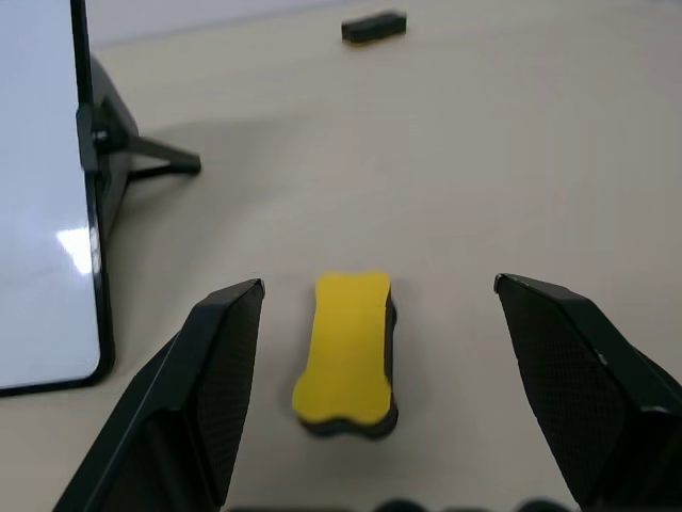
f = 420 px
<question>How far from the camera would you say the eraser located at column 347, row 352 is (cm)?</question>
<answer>about 16.7cm</answer>
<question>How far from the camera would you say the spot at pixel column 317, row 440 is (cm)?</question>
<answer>about 16.3cm</answer>
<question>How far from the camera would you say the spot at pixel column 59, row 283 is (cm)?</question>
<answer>about 18.9cm</answer>
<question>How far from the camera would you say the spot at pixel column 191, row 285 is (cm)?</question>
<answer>about 22.0cm</answer>
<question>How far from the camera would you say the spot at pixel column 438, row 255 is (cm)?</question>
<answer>about 21.5cm</answer>
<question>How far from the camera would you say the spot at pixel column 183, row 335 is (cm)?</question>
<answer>about 7.0cm</answer>
